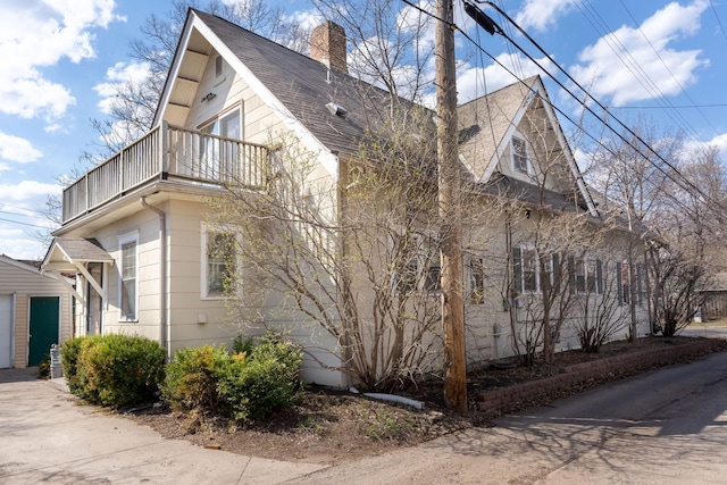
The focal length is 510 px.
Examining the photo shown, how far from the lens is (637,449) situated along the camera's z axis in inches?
242

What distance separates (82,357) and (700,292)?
20096 millimetres

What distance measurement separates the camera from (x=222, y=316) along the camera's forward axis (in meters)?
9.41

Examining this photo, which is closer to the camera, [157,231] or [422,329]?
[422,329]

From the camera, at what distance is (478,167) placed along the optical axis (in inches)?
445

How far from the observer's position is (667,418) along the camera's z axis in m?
7.62

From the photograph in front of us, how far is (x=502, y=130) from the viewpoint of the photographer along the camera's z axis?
41.2ft

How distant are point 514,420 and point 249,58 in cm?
875

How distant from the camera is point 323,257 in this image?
25.3 ft

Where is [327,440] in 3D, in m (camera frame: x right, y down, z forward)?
(-0.44, 2.40, 6.23)

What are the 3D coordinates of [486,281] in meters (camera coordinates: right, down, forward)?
(2.54, 0.79, 10.54)

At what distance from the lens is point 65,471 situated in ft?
17.9

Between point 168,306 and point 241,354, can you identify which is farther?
point 168,306

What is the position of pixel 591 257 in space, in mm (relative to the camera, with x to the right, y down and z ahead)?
(5511, 357, 12398)

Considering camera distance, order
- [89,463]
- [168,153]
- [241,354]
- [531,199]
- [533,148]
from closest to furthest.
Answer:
[89,463] → [241,354] → [168,153] → [533,148] → [531,199]

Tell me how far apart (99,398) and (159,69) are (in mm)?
15442

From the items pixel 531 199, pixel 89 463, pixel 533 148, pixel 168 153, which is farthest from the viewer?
pixel 531 199

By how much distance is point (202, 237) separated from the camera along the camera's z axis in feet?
30.6

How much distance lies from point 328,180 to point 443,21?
3.06m

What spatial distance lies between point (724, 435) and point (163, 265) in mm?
8784

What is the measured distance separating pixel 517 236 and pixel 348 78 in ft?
18.2

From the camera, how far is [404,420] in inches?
267

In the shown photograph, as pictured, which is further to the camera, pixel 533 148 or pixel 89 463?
pixel 533 148
